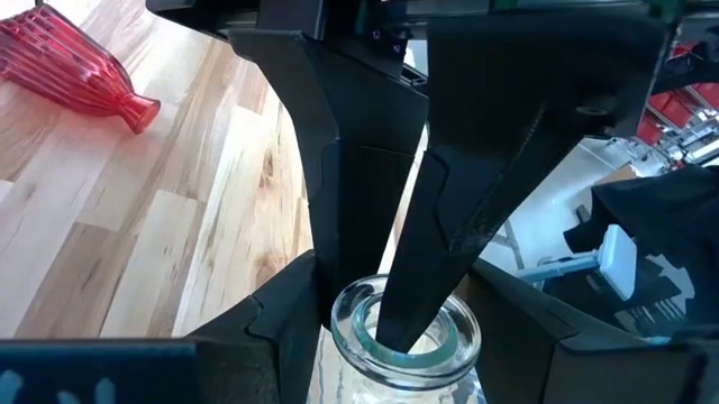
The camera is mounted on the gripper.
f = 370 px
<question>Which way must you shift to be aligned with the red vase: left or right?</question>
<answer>Left.</answer>
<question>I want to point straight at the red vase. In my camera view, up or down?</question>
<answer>Up.</answer>
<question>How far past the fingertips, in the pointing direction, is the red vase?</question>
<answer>21.0 centimetres.</answer>
